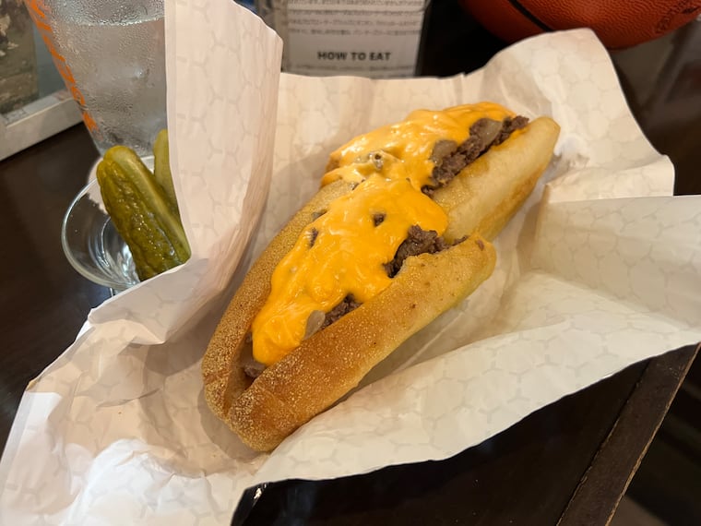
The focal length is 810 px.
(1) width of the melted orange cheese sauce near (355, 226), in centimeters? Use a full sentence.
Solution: The melted orange cheese sauce near (355, 226) has a width of 4.9 cm.
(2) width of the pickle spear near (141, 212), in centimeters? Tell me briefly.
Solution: The pickle spear near (141, 212) has a width of 3.1 cm.
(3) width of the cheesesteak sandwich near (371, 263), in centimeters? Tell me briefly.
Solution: The cheesesteak sandwich near (371, 263) has a width of 8.3 cm.
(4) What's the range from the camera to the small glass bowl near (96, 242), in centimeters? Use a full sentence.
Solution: The small glass bowl near (96, 242) sits 44.0 cm from the camera.
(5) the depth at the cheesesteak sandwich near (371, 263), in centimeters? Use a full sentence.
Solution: Along the camera's viewing axis, the cheesesteak sandwich near (371, 263) is 39.0 cm out.
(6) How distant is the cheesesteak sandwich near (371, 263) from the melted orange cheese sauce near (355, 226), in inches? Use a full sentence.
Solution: A string stretched from the melted orange cheese sauce near (355, 226) to the cheesesteak sandwich near (371, 263) would measure 0.8 in.
